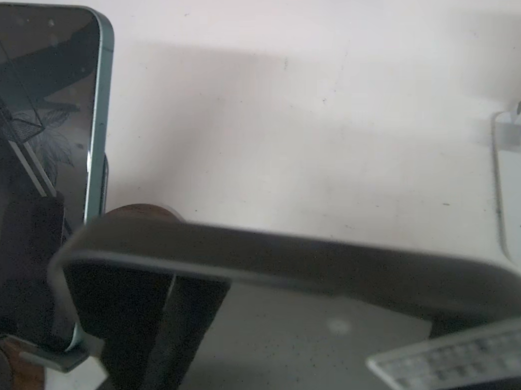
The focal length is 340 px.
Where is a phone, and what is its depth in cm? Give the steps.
Location: (39, 168)
Opposite edges: (28, 342), (47, 5)
Apparent span = sqrt((47 - 28)**2 + (342 - 5)**2) = 338 px
Physical span ~ 14.6 cm
Depth = focal length * physical span / apparent span = 340 * 14.6 / 338 = 14.7 cm
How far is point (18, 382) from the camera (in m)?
0.197
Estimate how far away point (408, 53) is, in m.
0.302
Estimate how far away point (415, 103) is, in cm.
27.4
